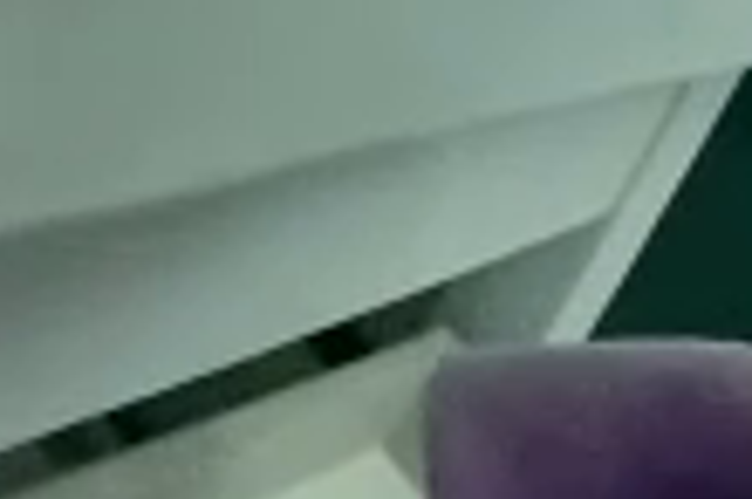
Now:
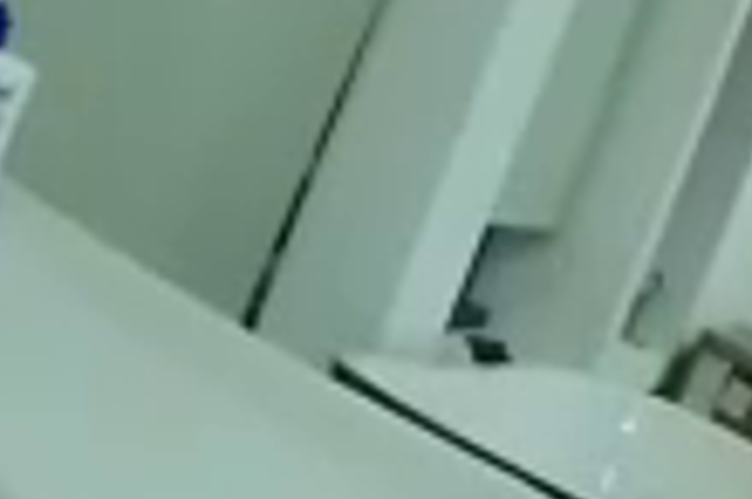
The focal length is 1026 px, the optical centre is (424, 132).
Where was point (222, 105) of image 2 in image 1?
out of view
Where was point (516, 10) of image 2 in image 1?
out of view
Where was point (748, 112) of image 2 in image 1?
out of view
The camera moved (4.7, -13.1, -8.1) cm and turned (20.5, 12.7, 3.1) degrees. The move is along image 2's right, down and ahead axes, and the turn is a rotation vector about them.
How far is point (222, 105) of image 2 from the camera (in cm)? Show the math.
In image 1: out of view, so can't triangulate
Depth by eye ≈ 128.1 cm
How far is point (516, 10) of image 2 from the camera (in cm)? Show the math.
In image 1: out of view, so can't triangulate
Depth by eye ≈ 143.9 cm
